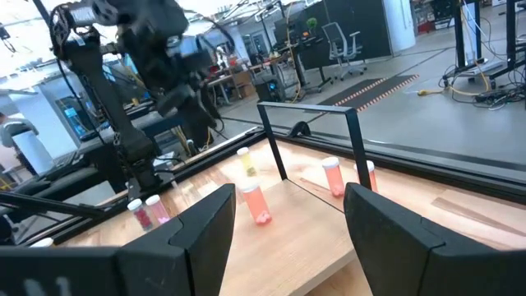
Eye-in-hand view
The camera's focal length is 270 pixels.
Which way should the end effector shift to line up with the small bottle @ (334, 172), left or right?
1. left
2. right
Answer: 2. right
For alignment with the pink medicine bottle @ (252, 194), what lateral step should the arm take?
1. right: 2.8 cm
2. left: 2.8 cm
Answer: 2. left: 2.8 cm
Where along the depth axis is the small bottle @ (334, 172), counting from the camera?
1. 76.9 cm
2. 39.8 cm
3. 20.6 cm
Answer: 2. 39.8 cm
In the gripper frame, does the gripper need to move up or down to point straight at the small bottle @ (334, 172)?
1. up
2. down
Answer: 2. down
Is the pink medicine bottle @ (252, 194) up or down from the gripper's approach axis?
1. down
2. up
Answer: 1. down
